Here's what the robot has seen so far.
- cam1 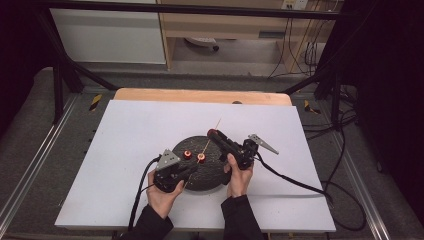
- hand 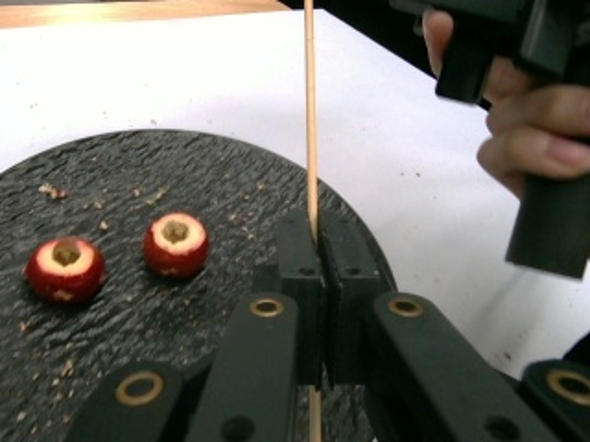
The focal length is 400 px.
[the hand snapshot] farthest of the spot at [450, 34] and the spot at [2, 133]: The spot at [2, 133].
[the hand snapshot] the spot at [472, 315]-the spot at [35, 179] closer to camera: The spot at [35, 179].
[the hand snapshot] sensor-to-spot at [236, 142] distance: 10 in.
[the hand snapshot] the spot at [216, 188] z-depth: 9 in.
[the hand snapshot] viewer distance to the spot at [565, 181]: 5 in.
